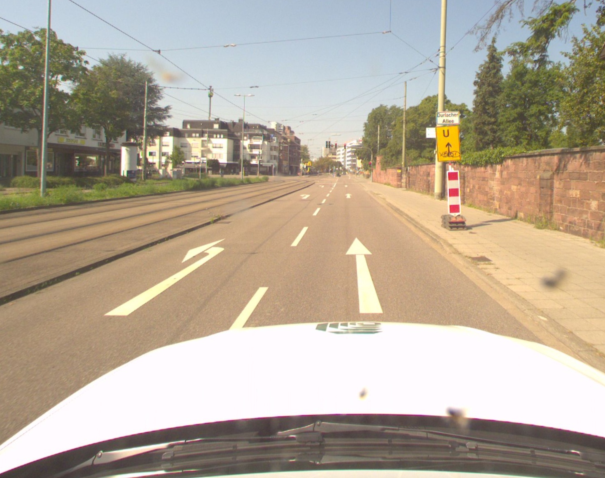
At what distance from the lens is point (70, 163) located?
4642 cm

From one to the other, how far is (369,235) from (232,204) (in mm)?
10926

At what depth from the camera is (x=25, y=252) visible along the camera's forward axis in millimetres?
8028

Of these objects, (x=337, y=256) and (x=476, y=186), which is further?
(x=476, y=186)

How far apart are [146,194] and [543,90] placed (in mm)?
48697

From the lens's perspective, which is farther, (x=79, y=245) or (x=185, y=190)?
(x=185, y=190)

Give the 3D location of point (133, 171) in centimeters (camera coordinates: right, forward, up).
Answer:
(-1692, 4196, 699)

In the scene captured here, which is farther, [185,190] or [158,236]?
[185,190]

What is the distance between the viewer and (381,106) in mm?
70798

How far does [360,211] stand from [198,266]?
9.59 meters

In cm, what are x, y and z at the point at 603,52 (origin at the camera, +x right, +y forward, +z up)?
(563, 647, 338)

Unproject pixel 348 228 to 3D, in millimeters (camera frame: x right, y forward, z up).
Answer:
(1286, 10754, 291)

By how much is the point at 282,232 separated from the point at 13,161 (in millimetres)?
39549

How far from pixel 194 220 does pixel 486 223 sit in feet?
28.5

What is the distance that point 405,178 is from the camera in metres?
36.1

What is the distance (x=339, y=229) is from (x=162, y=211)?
7901 millimetres

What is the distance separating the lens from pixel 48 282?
241 inches

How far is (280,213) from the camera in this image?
15559mm

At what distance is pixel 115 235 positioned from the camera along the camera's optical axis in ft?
32.7

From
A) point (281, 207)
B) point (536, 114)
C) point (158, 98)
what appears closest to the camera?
point (281, 207)

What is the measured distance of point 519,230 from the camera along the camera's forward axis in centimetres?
901

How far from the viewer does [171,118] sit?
65661 mm

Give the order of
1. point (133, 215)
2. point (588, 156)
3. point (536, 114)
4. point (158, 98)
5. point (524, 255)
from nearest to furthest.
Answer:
1. point (524, 255)
2. point (588, 156)
3. point (133, 215)
4. point (536, 114)
5. point (158, 98)
